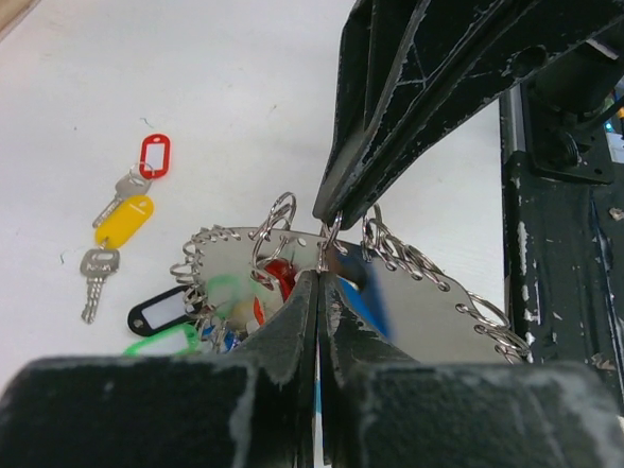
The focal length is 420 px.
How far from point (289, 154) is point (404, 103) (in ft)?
0.777

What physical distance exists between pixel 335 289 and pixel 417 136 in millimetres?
51

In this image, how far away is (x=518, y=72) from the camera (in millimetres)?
107

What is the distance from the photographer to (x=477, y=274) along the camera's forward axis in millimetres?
294

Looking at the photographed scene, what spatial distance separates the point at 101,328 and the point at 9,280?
7.6cm

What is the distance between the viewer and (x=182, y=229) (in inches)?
12.01

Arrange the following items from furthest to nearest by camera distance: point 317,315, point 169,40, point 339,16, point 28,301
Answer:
point 339,16 → point 169,40 → point 28,301 → point 317,315

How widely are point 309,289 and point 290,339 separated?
0.117 feet

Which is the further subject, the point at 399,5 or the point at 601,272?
the point at 601,272

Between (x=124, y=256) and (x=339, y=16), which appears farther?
(x=339, y=16)

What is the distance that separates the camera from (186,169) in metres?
0.334

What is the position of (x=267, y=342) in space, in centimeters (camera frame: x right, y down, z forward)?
(-0.9, 2.2, 8.6)

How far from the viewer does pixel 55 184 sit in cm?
32.3

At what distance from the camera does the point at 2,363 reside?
0.827 ft

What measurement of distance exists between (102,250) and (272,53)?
254 mm

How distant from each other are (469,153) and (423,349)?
257 millimetres

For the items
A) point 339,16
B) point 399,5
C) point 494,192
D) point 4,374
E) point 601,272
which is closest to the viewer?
point 399,5

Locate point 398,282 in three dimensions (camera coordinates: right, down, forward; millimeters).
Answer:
(32, 18, 151)

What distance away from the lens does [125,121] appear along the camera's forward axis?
0.360 meters

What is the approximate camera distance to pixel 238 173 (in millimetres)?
334

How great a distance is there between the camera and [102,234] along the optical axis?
295mm

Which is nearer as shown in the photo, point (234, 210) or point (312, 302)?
point (312, 302)

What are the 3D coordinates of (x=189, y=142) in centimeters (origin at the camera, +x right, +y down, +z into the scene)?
(-10.3, -7.7, 34.9)
